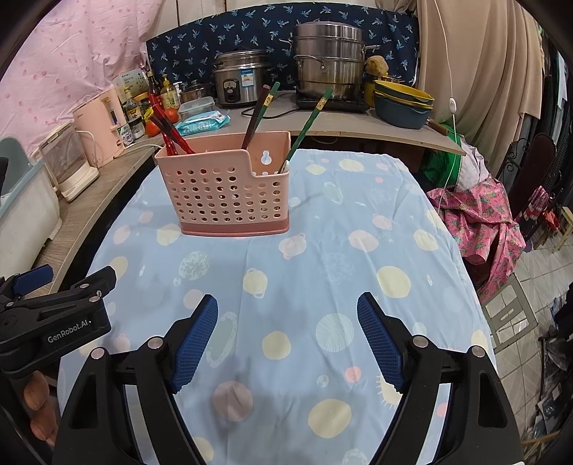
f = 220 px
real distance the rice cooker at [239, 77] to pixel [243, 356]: 91.9 cm
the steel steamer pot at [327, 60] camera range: 57.4 cm
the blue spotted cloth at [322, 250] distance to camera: 32.3 cm
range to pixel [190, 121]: 62.7 cm
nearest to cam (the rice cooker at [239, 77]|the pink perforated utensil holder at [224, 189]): the pink perforated utensil holder
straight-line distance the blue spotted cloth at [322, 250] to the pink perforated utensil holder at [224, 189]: 16.4 cm
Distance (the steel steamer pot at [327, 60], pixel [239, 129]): 40.6 cm
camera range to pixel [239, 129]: 62.1 cm
